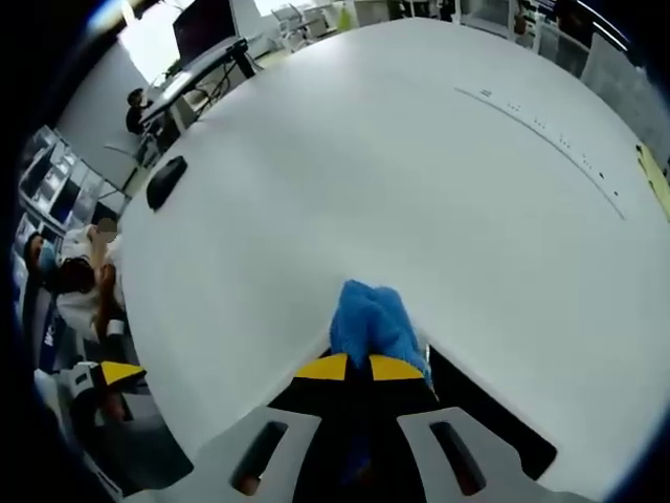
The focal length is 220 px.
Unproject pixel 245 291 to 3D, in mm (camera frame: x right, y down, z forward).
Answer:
(-88, 30, 170)

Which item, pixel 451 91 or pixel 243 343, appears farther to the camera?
pixel 451 91

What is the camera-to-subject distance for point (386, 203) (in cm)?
17.1

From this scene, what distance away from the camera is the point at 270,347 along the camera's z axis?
5.92 inches

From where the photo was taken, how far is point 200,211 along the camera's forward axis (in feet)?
0.725

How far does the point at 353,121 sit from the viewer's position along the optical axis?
8.47 inches

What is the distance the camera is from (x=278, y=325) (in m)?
0.155

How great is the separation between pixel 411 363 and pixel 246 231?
0.578 ft

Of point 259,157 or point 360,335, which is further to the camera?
point 259,157

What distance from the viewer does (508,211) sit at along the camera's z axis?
0.482 ft

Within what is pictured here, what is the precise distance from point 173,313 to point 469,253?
0.294 meters

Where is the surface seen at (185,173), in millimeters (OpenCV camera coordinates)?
(-268, -135, 268)

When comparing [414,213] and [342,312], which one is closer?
[342,312]

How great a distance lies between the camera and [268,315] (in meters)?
0.159

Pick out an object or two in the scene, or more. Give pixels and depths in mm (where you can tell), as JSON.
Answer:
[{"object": "cloth", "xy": [372, 323], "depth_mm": 120}, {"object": "mouse", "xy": [165, 180]}, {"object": "mirror", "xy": [492, 419]}]

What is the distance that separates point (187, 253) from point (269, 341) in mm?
150

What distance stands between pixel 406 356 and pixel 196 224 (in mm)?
255

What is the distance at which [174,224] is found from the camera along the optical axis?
0.229 metres
